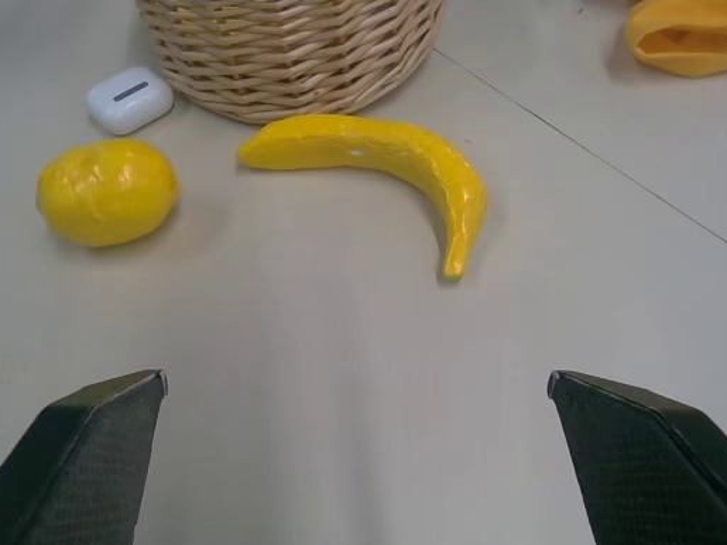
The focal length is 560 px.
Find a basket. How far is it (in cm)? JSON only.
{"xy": [254, 60], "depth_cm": 31.4}
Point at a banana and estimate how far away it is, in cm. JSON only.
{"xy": [302, 141], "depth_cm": 31.4}
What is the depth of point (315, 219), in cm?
31.7
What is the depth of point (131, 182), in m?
0.288
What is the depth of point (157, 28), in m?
0.339
